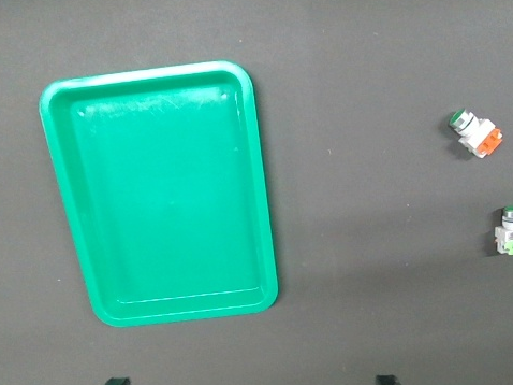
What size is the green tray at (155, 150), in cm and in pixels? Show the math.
Actual span ≈ 32.9 cm
Opposite edges: (142, 71), (173, 319)
Apparent span = √((173 − 142)² + (319 − 71)²) = 250 px
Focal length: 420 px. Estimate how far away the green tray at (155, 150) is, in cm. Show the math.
Depth = focal length × actual span ÷ apparent span = 420 × 32.9 ÷ 250 = 55.3 cm
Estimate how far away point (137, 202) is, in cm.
56.9
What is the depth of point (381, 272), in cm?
60.5
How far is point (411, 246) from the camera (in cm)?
59.4
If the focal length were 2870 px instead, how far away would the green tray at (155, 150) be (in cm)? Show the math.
Depth = focal length × actual span ÷ apparent span = 2870 × 32.9 ÷ 250 = 377.7 cm
